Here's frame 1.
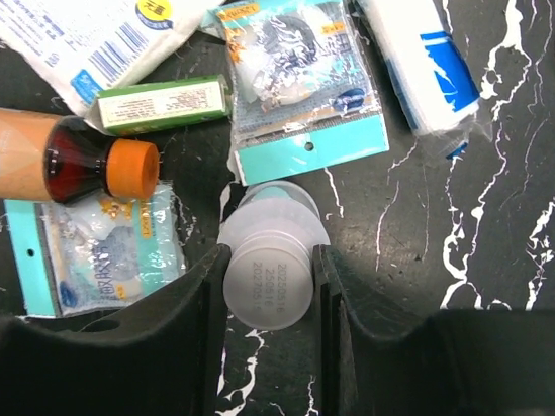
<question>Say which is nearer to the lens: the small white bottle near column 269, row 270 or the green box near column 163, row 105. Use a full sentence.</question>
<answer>Between the small white bottle near column 269, row 270 and the green box near column 163, row 105, the one that comes first in depth is the small white bottle.</answer>
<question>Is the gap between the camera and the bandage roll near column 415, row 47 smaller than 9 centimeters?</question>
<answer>No.</answer>
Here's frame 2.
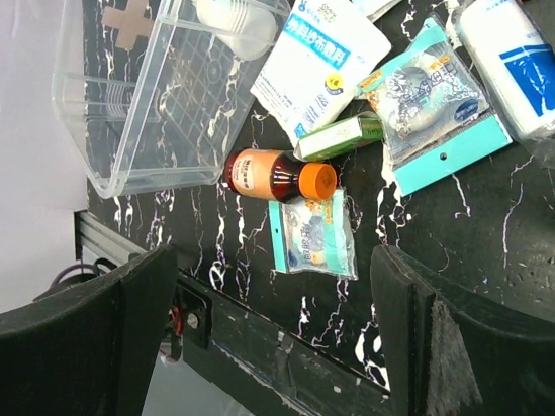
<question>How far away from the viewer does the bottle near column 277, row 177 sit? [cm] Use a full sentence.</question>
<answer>The camera is separated from the bottle near column 277, row 177 by 31.8 centimeters.</answer>
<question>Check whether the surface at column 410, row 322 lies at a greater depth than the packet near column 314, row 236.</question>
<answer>No.</answer>
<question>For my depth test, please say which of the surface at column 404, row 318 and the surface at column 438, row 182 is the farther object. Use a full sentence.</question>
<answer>From the camera's viewpoint, the farther of the surface at column 404, row 318 and the surface at column 438, row 182 is the surface at column 438, row 182.</answer>
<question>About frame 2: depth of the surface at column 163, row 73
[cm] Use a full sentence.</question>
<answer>The range from the camera to the surface at column 163, row 73 is 29.4 centimeters.</answer>
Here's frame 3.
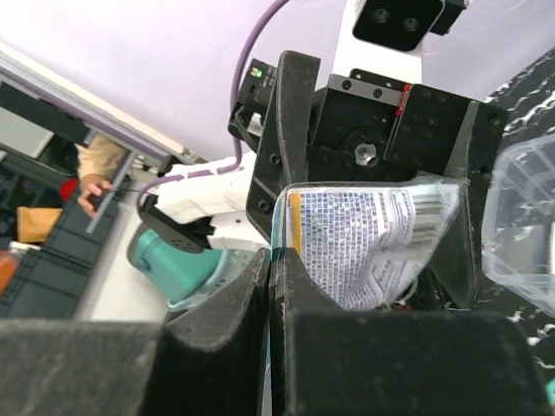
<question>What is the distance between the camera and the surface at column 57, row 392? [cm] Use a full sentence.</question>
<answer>The depth at the surface at column 57, row 392 is 3.0 centimeters.</answer>
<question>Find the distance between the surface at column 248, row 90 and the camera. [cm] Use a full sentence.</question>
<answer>Seen from the camera, the surface at column 248, row 90 lies at a depth of 29.3 centimeters.</answer>
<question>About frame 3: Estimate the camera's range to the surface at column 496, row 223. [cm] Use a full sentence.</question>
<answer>The surface at column 496, row 223 is at a depth of 41.3 centimeters.</answer>
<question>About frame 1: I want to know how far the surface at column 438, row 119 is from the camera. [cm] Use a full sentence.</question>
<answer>The distance between the lens and the surface at column 438, row 119 is 18.8 centimeters.</answer>
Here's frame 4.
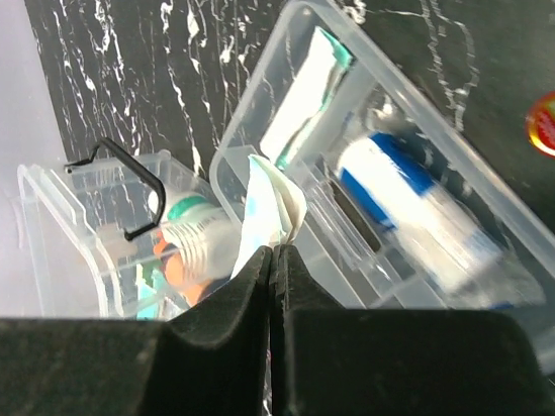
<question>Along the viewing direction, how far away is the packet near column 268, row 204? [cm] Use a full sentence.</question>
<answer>From the viewpoint of this photo, the packet near column 268, row 204 is 13.8 centimeters away.</answer>
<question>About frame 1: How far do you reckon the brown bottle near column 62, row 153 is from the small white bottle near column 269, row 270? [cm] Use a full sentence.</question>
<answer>A straight line from the brown bottle near column 62, row 153 to the small white bottle near column 269, row 270 would be 11.8 centimeters long.</answer>
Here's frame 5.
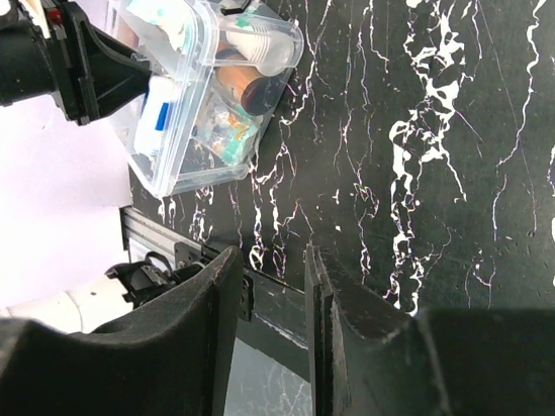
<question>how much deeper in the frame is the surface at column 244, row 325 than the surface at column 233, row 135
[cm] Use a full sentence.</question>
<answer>The depth of the surface at column 244, row 325 exceeds that of the surface at column 233, row 135 by 14.1 centimeters.</answer>
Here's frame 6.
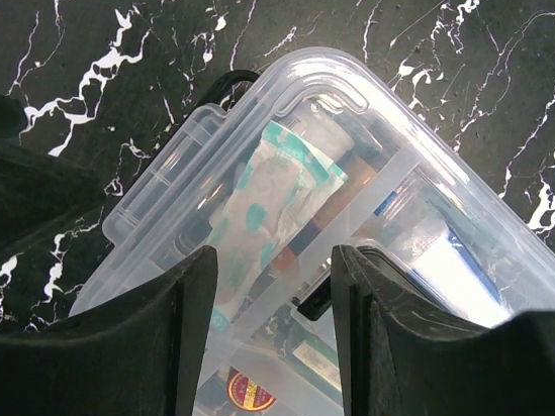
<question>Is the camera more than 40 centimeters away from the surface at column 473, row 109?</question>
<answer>No.</answer>
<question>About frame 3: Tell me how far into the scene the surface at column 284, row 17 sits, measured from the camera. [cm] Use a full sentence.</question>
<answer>In camera coordinates, the surface at column 284, row 17 has a depth of 62.7 centimeters.</answer>
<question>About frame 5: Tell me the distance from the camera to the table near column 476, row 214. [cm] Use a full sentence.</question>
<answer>The z-distance from the camera to the table near column 476, row 214 is 31.4 centimeters.</answer>
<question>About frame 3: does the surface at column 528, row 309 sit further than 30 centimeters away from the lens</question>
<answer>Yes.</answer>
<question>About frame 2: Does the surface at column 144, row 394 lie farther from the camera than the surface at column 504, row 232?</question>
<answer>No.</answer>
